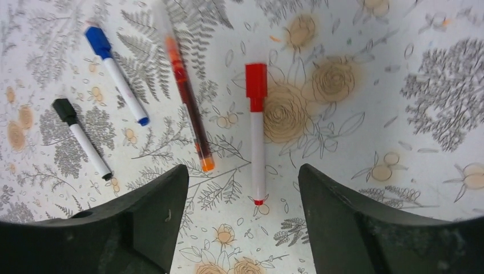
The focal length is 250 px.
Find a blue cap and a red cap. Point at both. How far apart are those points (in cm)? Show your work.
Blue cap: at (98, 41), depth ≈ 22.6 cm
Red cap: at (256, 85), depth ≈ 17.1 cm
Difference across the image ≈ 15.3 cm
Depth difference = 22.6 - 17.1 = 5.5 cm
Distance = √(difference across the image² + depth difference²) = √(15.3² + 5.5²) = 16.3 cm
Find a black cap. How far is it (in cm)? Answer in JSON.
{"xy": [64, 110], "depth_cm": 26.3}
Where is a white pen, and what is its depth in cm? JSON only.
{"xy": [257, 134], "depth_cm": 18.4}
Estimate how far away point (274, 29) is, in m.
0.17
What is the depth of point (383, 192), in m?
0.16
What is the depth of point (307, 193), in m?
0.13
